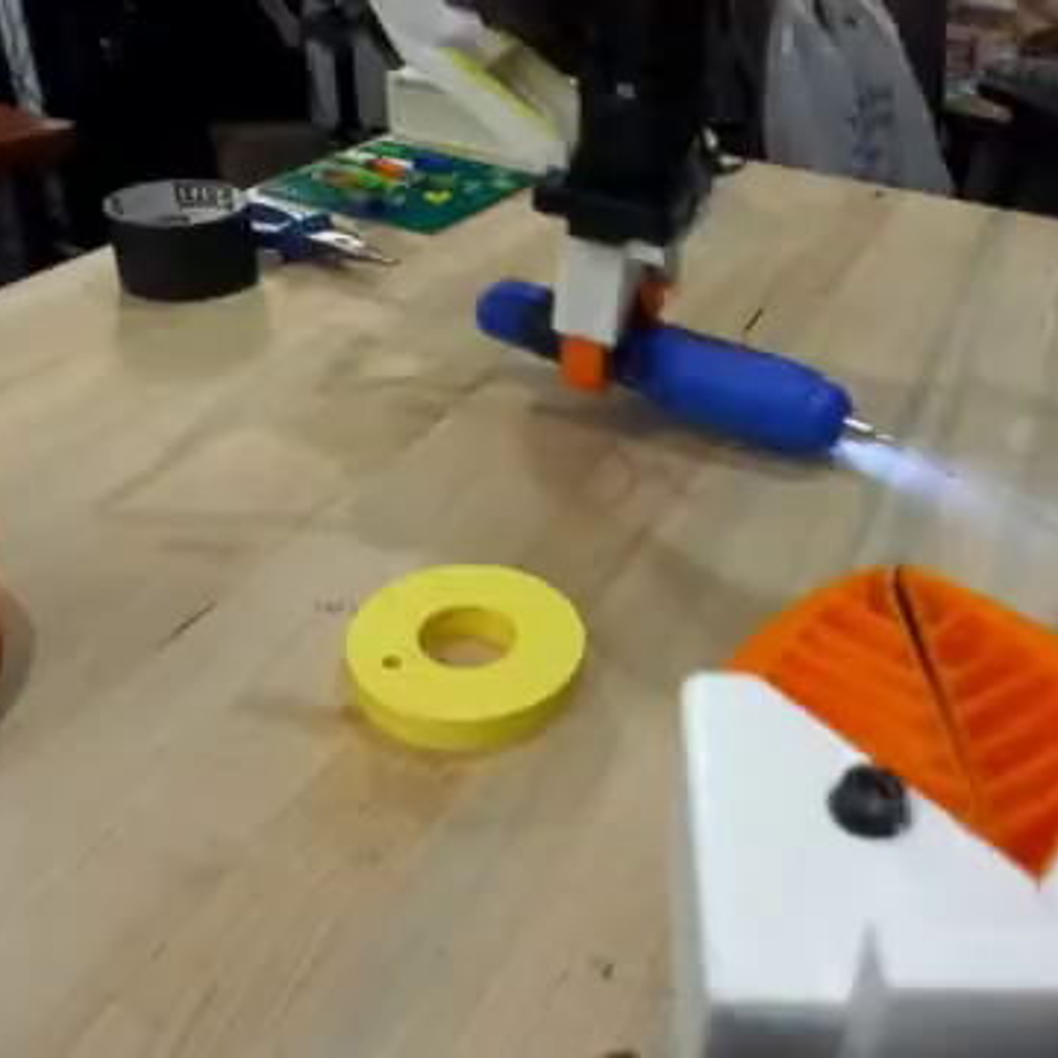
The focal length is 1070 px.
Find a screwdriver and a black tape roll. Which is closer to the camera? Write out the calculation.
Screwdriver: at (736, 392), depth ~ 54.8 cm
Black tape roll: at (180, 221), depth ~ 64.9 cm
Comparison: 54.8 < 64.9
Closer: screwdriver
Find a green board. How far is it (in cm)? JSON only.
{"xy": [401, 186], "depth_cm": 85.2}
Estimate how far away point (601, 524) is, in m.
0.497
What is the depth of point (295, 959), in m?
0.309
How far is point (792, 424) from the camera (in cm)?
53.9
